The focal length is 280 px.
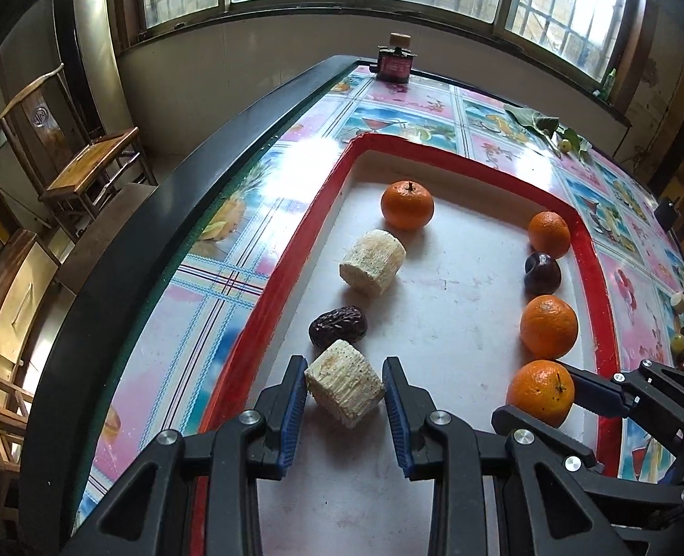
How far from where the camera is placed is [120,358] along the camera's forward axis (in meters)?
0.125

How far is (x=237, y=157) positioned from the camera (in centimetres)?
22.1

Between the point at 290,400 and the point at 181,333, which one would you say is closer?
the point at 290,400

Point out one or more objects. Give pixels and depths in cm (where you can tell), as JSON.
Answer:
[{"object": "small red bottle", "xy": [395, 63], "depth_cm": 36.2}, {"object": "mandarin", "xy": [407, 205], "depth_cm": 16.6}, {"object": "dark date", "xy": [338, 325], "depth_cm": 12.8}, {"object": "dark plum", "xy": [542, 273], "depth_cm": 14.7}, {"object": "pale cane chunk", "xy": [372, 263], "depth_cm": 13.7}, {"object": "glass-topped table", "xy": [238, 237]}]

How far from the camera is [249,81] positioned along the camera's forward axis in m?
1.082

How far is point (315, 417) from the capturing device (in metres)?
0.117

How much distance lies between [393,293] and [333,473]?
10.0 centimetres

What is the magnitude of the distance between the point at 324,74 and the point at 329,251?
38.4 centimetres

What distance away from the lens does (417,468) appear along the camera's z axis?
0.203ft

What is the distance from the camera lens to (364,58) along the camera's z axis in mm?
471

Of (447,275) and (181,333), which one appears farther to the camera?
(447,275)

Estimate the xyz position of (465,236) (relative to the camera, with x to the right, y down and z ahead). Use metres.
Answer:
(0.086, -0.030, 0.185)

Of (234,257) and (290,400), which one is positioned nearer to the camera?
(290,400)

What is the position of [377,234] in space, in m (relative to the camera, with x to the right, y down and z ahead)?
(0.018, -0.023, 0.147)

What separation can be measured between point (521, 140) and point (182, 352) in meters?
0.466

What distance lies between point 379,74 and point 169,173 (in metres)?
1.507

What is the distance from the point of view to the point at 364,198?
200mm

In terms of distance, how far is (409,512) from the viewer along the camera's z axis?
93mm
